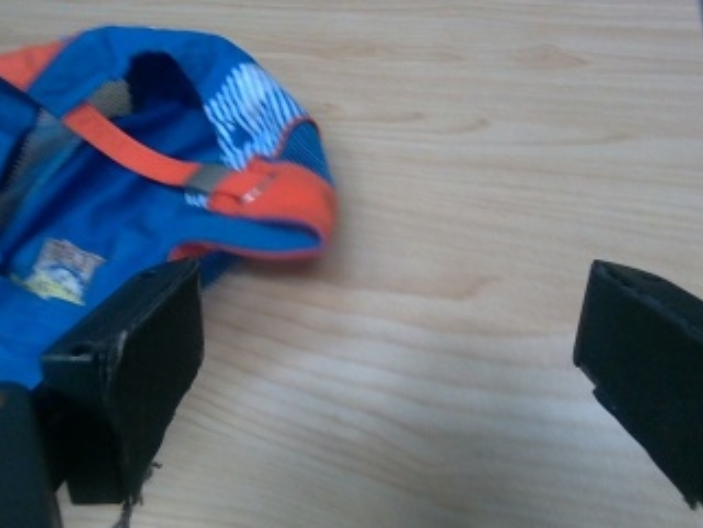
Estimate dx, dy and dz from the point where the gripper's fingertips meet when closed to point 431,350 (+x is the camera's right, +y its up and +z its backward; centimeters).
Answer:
(2.2, -2.5, -6.0)

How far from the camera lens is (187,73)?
22.8cm

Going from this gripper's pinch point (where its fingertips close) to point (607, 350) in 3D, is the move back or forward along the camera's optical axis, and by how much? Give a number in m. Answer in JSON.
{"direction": "back", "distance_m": 0.027}

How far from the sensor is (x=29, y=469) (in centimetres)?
4.9

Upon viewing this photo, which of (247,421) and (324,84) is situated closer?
(247,421)

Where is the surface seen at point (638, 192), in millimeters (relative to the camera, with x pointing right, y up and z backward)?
(123, 31, -207)

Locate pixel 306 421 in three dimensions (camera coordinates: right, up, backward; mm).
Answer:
(-15, -53, -161)

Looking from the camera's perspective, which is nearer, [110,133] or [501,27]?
[110,133]

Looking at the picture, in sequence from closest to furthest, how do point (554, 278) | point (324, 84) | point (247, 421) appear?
point (247, 421), point (554, 278), point (324, 84)

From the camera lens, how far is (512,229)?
0.661ft

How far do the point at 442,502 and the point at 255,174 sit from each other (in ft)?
0.450

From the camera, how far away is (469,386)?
0.163 m

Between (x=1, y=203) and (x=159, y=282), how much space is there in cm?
19.6

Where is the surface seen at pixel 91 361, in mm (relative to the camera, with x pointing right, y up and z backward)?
(-34, -13, -61)

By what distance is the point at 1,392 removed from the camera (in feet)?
0.198

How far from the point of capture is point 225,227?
0.181 m

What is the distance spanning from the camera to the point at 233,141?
0.726ft

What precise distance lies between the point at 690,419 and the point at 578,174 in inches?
6.70

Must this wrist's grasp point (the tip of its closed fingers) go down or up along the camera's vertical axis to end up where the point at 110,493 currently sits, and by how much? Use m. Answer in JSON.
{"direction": "down", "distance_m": 0.026}

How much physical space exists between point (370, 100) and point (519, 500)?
8.15 inches

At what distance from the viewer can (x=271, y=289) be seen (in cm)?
19.5

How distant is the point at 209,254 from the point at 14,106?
0.134 m

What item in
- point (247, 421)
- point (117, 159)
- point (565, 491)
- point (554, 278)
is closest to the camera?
point (565, 491)

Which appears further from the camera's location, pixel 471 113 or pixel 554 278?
pixel 471 113

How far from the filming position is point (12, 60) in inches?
8.90

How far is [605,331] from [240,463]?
0.120 m

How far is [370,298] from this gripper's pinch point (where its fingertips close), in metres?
0.076
